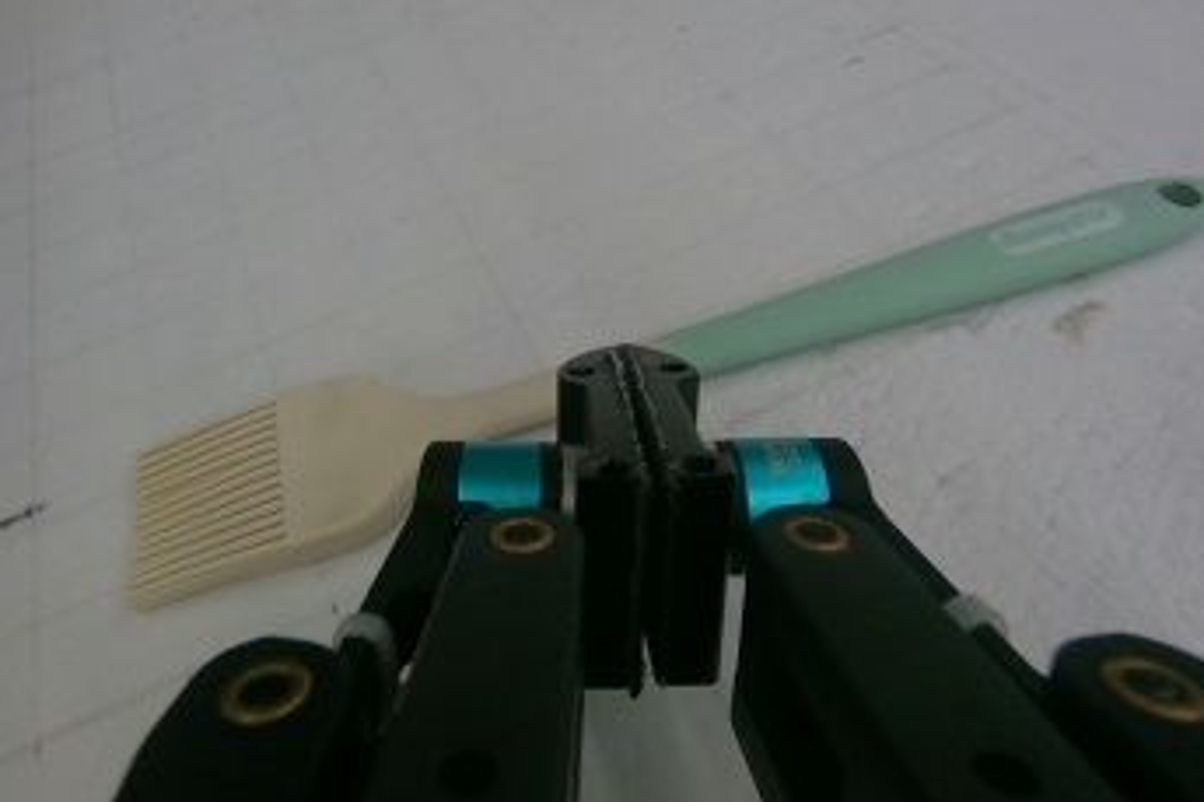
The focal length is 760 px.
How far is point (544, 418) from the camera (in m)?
0.136
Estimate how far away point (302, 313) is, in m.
0.158
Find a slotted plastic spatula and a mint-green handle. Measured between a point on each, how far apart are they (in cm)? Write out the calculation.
Slotted plastic spatula: pixel (278, 485), depth ≈ 13.0 cm
Mint-green handle: pixel (1079, 236), depth ≈ 13.4 cm
Difference in the image plane ≈ 14.7 cm
Depth difference = 13.4 − 13.0 = 0.4 cm
Distance = √(difference in the image plane² + depth difference²) = √(14.7² + 0.4²) = 14.7 cm
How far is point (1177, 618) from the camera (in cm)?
10.3
